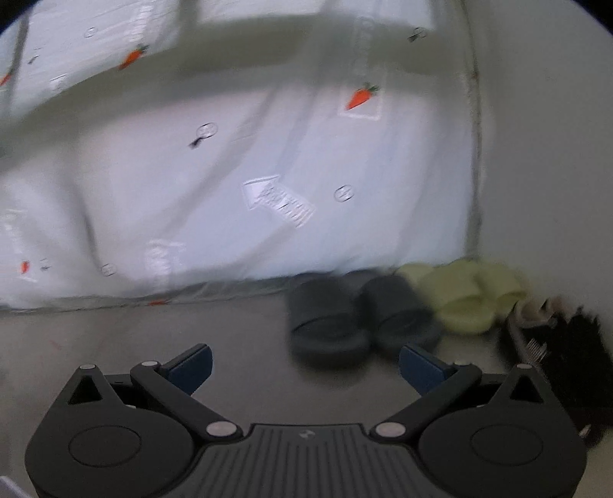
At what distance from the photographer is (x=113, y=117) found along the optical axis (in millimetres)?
406

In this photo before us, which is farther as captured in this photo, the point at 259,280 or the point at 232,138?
the point at 259,280

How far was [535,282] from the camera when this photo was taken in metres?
0.40

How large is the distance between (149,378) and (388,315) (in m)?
0.34

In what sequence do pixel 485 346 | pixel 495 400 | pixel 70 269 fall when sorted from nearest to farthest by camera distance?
pixel 495 400, pixel 485 346, pixel 70 269

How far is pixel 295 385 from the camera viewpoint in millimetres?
327

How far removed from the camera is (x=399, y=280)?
17.36 inches

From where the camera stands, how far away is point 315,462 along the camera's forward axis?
0.152 ft

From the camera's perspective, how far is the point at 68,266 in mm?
504

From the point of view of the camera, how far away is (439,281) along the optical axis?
44.6 centimetres

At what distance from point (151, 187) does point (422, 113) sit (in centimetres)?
55.2

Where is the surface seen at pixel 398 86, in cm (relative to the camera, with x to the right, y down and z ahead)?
(17.6, -36.1, 44.2)

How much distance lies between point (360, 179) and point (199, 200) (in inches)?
12.16

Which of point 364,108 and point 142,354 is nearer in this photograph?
point 142,354

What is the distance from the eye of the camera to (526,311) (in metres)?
0.32

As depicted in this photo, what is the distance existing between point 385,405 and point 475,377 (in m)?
0.24

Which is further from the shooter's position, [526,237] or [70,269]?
[70,269]

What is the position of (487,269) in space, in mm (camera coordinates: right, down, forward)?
(337, -8, 456)

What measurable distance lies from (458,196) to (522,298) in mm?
258

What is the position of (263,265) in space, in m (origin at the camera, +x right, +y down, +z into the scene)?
(-0.086, -0.017, 0.572)

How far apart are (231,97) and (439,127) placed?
0.41 meters

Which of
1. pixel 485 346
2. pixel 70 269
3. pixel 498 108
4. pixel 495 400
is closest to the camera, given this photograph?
pixel 495 400

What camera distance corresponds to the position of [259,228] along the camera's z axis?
540 millimetres
